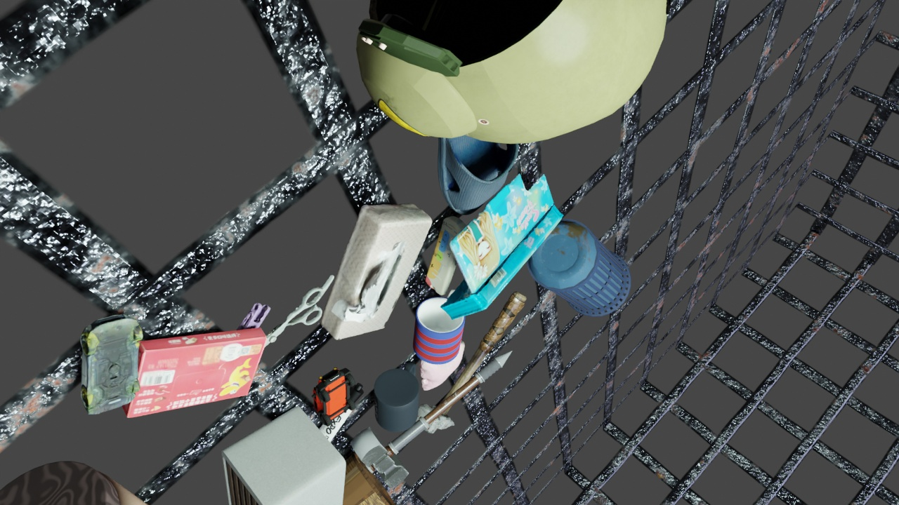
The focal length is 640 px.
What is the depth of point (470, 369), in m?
1.206
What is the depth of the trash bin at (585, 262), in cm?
119.8
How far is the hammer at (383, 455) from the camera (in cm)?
114.3
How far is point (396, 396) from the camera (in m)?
1.013
